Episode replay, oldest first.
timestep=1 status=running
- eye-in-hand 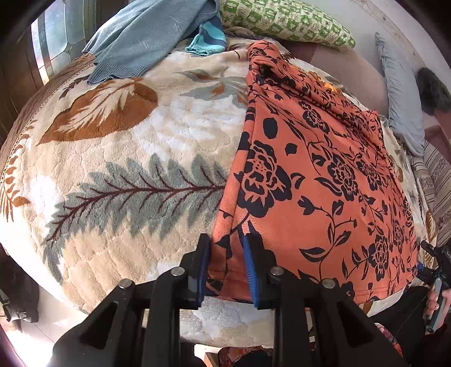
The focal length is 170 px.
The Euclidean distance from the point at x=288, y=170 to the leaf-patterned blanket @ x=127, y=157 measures 0.152 meters.
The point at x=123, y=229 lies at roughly 0.113 meters from the camera.
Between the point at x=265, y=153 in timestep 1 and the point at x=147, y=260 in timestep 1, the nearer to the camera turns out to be the point at x=147, y=260 in timestep 1.
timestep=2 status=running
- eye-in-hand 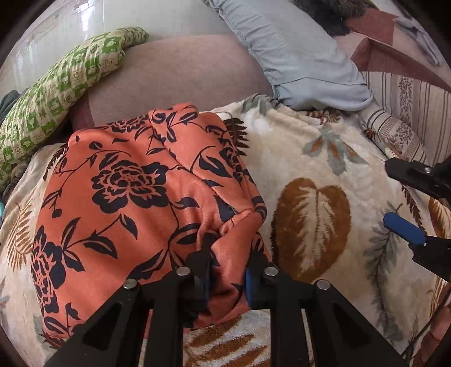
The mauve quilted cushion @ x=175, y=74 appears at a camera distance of 0.310 meters.
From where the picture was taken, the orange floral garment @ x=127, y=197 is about 0.118 meters away.
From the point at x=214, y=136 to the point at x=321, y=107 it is 0.293 meters.
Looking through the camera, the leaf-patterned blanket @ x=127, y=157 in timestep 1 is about 0.134 meters away.
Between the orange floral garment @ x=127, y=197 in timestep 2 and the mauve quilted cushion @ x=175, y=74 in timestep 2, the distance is 0.337 meters.
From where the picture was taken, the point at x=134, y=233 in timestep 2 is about 0.102 meters away.
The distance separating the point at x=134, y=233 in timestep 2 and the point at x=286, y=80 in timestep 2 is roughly 0.354 meters.
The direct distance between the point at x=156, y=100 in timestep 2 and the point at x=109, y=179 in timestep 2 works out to 0.283 meters.
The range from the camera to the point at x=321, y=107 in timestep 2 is 0.301 meters.
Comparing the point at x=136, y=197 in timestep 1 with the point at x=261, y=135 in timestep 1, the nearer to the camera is the point at x=136, y=197 in timestep 1.
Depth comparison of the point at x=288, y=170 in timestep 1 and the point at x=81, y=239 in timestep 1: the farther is the point at x=288, y=170 in timestep 1.
